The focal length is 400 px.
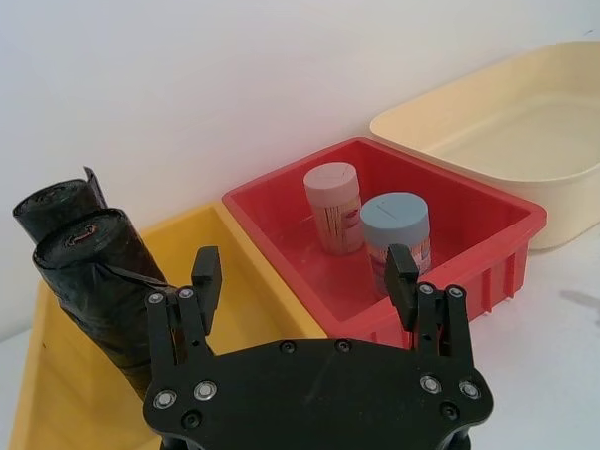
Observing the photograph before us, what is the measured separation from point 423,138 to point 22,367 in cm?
52.3

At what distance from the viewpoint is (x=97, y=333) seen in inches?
7.71

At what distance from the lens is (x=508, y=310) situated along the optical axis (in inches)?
11.80

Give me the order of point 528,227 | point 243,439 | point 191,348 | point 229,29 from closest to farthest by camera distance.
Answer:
point 243,439 < point 191,348 < point 528,227 < point 229,29

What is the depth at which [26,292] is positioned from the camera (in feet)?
1.372

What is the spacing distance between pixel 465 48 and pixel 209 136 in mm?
376

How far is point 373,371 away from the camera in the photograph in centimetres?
10.8

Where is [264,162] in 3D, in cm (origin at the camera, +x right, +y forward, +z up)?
(-4.4, 47.9, 7.6)

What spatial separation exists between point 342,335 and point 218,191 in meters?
0.290

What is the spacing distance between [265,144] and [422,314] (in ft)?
1.189

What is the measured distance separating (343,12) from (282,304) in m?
0.356

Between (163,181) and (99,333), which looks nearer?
(99,333)

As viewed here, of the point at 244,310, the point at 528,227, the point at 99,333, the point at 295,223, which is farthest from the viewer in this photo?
the point at 295,223

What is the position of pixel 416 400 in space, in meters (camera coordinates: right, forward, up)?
(0.030, 0.100, -0.045)

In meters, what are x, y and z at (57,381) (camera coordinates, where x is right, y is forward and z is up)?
(-0.174, 0.280, -0.113)

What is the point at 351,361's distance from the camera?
11.1 cm

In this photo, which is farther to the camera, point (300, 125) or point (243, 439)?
point (300, 125)

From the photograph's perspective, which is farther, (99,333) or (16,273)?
(16,273)

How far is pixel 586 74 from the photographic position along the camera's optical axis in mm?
541

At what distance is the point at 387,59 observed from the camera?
1.628ft

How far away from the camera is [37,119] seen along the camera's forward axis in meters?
0.362

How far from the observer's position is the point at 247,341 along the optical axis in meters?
0.334

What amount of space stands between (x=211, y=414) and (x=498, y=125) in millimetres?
583
